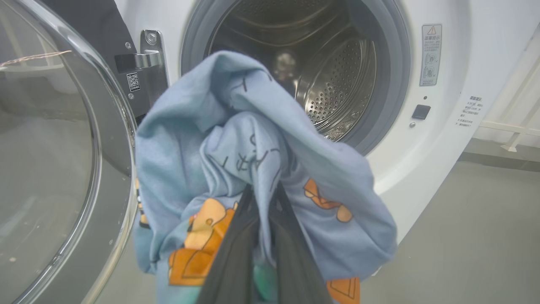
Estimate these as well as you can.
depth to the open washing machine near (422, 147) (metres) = 0.34
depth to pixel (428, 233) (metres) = 0.70
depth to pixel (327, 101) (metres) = 0.69
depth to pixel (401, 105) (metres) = 0.32
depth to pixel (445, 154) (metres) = 0.34
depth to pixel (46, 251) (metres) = 0.20
